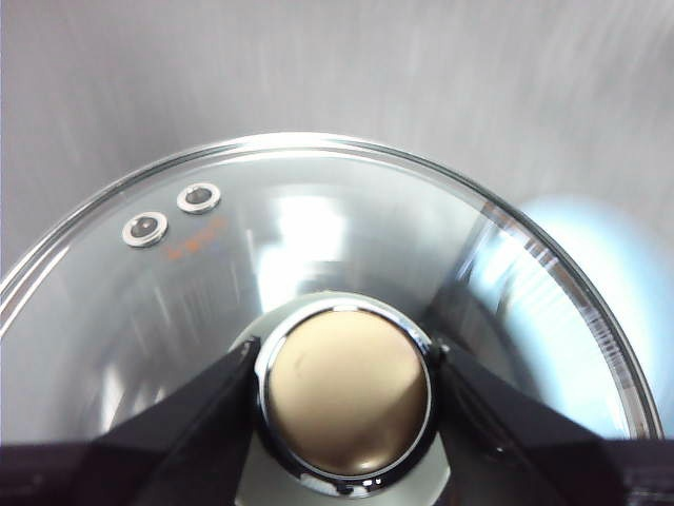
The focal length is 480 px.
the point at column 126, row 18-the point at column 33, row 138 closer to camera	point at column 33, row 138
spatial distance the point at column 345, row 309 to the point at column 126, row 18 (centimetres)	50
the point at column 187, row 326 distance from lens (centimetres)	21
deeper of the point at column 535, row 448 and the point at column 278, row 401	point at column 278, row 401
